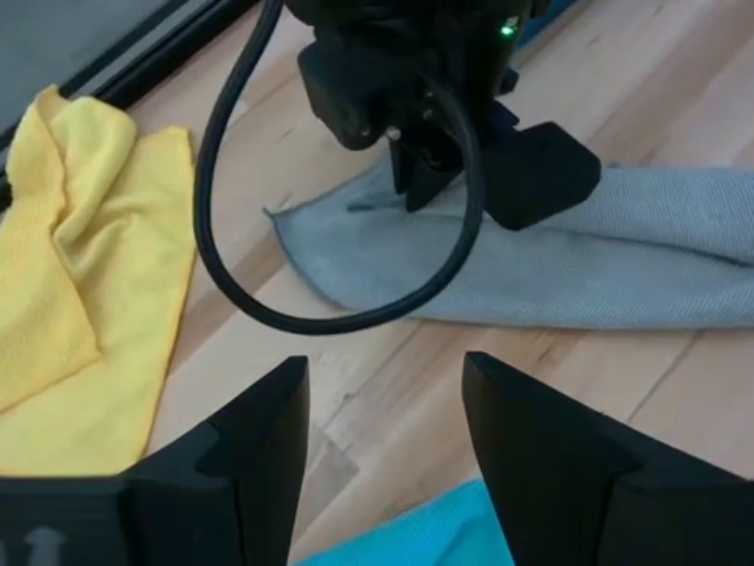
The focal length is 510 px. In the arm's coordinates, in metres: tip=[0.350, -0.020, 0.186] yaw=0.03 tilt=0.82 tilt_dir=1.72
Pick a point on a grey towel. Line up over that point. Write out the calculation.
Grey towel: pixel (693, 249)
Spot straight below the gripper: (401, 478)
Gap right in the picture ~ 0.180 m
Gap up in the picture ~ 0.124 m
Picture right, in the arm's axes = (cos(yaw), sin(yaw)) = (cos(0.03), sin(0.03)) = (1.000, 0.030)
Picture up, in the arm's axes = (-sin(yaw), cos(yaw)) = (-0.030, 1.000)
Move = gap right * picture right + gap up * picture up = 0.180 * (1.000, 0.030) + 0.124 * (-0.030, 1.000) = (0.176, 0.129) m
New position = tip + move = (0.350, -0.020) + (0.176, 0.129) = (0.526, 0.109) m
Length of the move = sqrt(0.176**2 + 0.129**2) = 0.218 m
Lined up before moving (within 0.02 m)? 0.218 >= 0.02, so no
